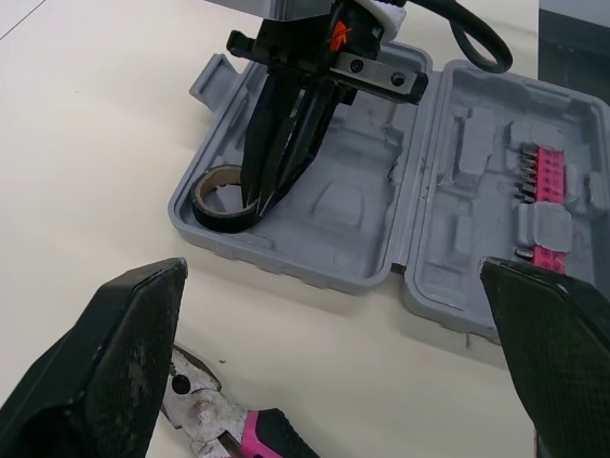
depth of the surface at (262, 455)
About 167 mm.
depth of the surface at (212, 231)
About 222 mm.
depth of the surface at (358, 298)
About 224 mm.
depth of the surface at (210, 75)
About 250 mm.
